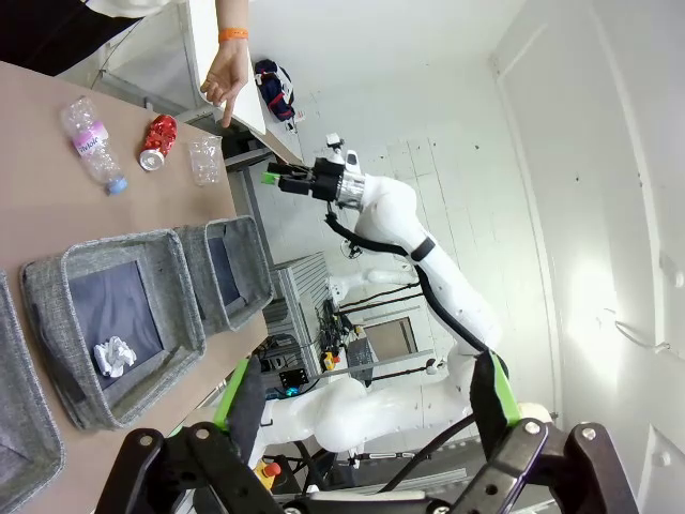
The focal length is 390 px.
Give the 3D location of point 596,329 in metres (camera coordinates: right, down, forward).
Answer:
(1.924, 0.496, 2.524)

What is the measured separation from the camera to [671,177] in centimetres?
139.9

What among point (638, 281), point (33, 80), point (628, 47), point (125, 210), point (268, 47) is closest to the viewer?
point (33, 80)

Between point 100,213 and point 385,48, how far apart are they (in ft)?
9.013

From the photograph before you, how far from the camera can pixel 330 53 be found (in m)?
2.576

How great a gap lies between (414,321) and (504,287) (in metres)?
0.920

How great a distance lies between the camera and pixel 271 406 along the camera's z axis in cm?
91.1

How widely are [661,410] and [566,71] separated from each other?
7.424 ft

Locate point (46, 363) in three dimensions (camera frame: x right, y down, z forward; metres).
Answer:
(-0.361, 0.119, 0.357)

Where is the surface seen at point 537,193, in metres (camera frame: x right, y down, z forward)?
(1.747, -0.649, 3.208)

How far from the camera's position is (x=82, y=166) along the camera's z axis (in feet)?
1.620

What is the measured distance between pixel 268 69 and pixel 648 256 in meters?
2.521

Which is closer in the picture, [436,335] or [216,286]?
[216,286]

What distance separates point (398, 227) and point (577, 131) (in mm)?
2203

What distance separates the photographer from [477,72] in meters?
3.141

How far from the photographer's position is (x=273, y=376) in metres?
2.106

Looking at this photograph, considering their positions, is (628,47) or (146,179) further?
(628,47)

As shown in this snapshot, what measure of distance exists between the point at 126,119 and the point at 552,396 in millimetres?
4246

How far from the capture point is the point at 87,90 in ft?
1.664

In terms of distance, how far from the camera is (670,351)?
5.237 ft

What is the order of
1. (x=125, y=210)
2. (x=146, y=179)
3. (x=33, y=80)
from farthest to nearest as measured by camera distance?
(x=146, y=179), (x=125, y=210), (x=33, y=80)

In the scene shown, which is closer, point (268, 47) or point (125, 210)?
point (125, 210)

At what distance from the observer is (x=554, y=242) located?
3060mm
